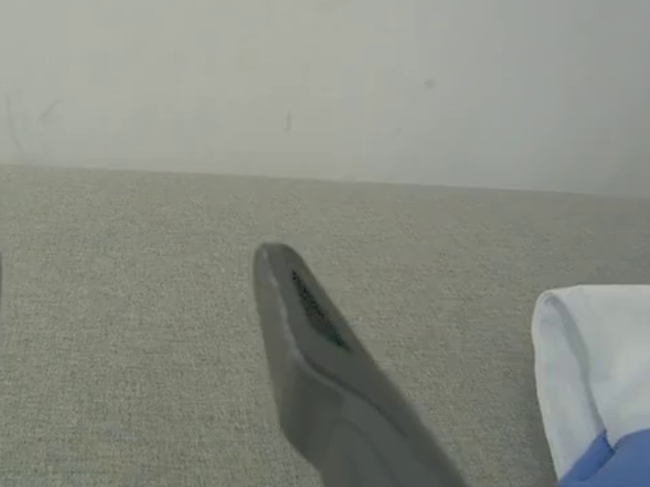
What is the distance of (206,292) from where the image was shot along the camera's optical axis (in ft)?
1.094

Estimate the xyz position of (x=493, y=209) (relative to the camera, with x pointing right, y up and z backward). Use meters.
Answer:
(0.110, 0.024, -0.486)

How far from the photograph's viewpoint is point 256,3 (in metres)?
0.560

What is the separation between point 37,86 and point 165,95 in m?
0.121

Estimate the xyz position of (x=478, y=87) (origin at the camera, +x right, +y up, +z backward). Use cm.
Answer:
(14.2, 14.8, -66.1)

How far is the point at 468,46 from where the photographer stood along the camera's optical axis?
2.079ft

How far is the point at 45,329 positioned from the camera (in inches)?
11.21

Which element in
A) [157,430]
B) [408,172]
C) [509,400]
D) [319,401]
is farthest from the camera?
[408,172]

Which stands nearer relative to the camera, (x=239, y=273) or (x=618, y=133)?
(x=239, y=273)

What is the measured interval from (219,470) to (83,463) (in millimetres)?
49

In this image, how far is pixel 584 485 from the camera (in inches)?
9.49

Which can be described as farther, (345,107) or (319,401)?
(345,107)

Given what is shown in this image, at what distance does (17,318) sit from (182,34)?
355 mm

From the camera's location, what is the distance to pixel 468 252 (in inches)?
16.44

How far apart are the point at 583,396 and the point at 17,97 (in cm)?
50.2

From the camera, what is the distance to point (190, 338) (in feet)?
0.984

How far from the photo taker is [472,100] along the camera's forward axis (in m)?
0.668

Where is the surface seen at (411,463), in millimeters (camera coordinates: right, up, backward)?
(8, -21, -70)

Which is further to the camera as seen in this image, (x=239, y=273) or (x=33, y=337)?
(x=239, y=273)

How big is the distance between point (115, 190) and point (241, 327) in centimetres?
16.3

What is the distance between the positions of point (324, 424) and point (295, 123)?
1.883 ft

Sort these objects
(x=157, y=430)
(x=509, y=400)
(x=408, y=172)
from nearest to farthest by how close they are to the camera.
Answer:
1. (x=157, y=430)
2. (x=509, y=400)
3. (x=408, y=172)

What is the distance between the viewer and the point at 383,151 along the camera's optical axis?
677 mm
